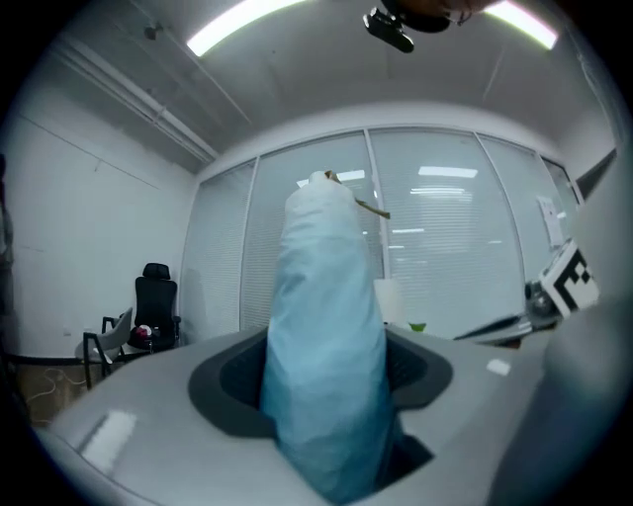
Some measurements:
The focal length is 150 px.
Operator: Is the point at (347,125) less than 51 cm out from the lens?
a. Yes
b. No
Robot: b
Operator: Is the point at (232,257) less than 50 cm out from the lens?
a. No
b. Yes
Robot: a
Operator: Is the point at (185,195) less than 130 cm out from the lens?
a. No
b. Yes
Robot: a
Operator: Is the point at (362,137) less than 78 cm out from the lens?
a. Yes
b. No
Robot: b
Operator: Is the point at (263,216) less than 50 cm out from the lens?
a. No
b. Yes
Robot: a
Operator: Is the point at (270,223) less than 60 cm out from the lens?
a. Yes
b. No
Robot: b
